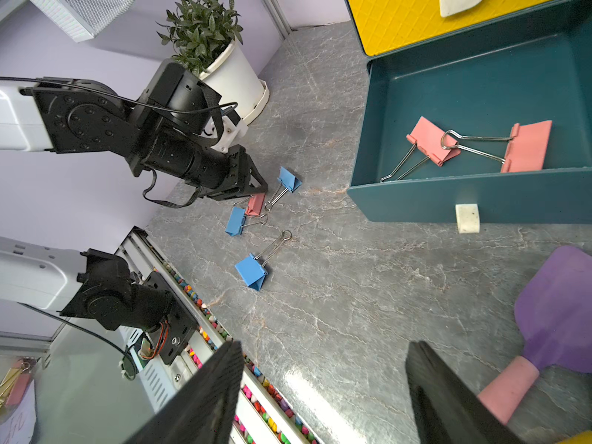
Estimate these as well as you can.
- Give the depth of the purple shovel located at x=587, y=308 relative to the camera. Answer in inches.
- 8.1 in
- Tell me the sideways offset of the purple shovel located at x=587, y=308 relative to the end effector. Answer in inches.
- Right by 8.6 in
